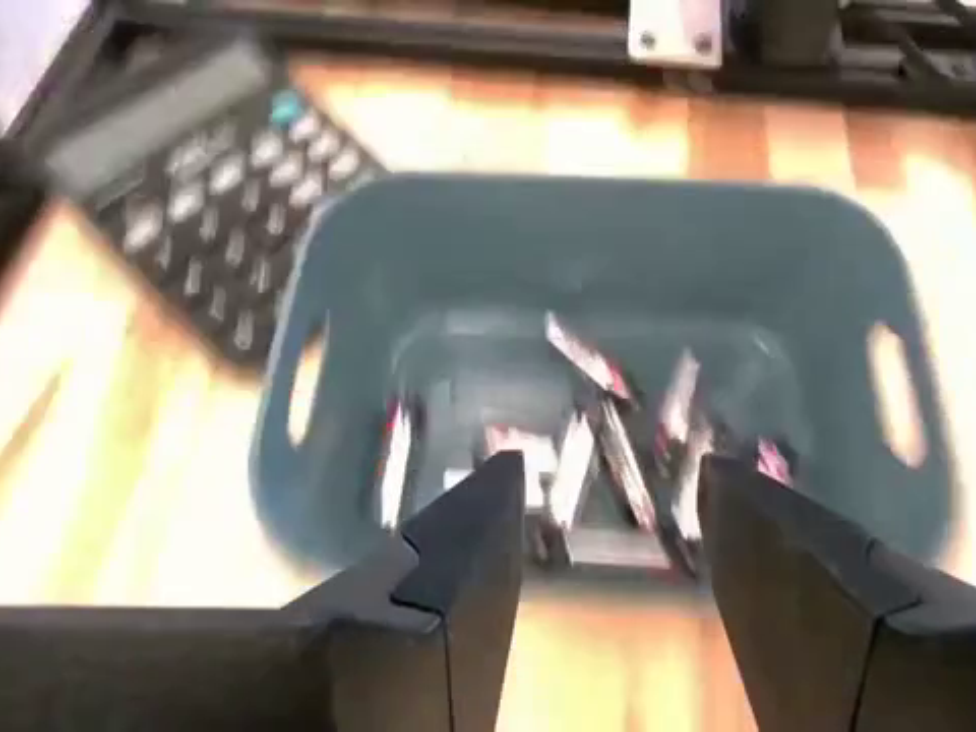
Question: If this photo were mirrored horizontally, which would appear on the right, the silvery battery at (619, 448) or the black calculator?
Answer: The black calculator.

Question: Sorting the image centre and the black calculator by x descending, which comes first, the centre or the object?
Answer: The centre.

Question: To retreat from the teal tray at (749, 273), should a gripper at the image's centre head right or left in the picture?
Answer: Left.

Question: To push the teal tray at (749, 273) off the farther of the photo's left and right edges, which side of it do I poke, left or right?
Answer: Right.

